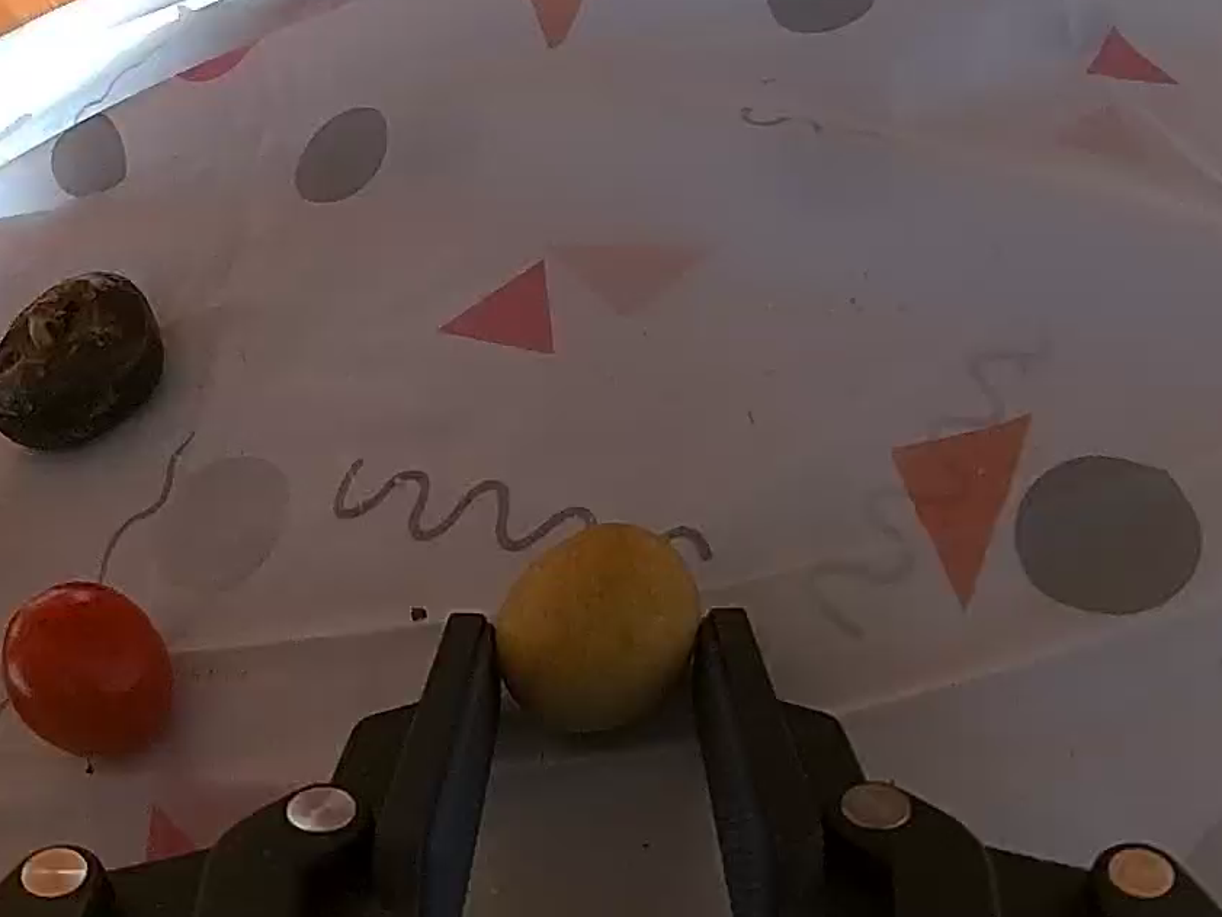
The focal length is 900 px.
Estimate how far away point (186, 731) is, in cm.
12.9
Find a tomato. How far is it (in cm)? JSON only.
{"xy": [85, 660], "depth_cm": 11.7}
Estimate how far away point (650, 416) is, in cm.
15.6
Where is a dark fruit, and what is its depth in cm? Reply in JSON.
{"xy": [76, 365], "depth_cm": 17.3}
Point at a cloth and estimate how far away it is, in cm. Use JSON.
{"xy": [1190, 352], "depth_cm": 13.6}
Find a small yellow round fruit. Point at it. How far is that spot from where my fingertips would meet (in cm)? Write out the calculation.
Where the fingertips would meet: pixel (601, 644), depth ≈ 12.9 cm
Small yellow round fruit: pixel (600, 615), depth ≈ 11.0 cm
Ahead = object depth - fingertip depth = 11.0 - 12.9 = -1.9 cm
Right of the fingertips ≈ 0.0 cm
Down from the fingertips ≈ -0.9 cm
Distance = sqrt(ahead^2 + right^2 + down^2) = sqrt((-1.9)^2 + 0.0^2 + (-0.9)^2) = 2.1 cm
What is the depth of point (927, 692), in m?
0.112
